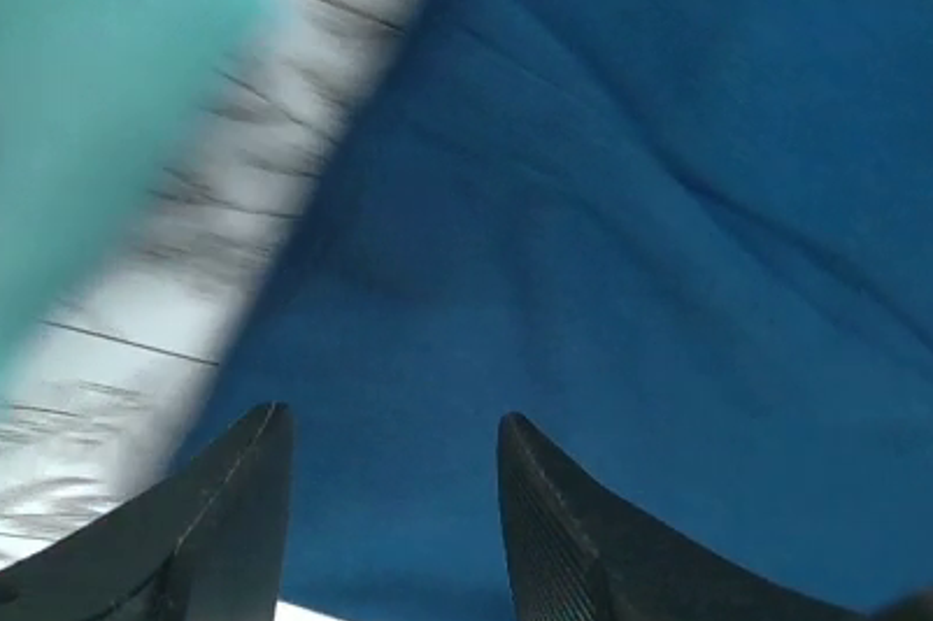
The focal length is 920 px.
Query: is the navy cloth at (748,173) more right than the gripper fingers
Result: Yep.
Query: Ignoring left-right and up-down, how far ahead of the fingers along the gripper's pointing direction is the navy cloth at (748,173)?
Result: 0.045 meters.
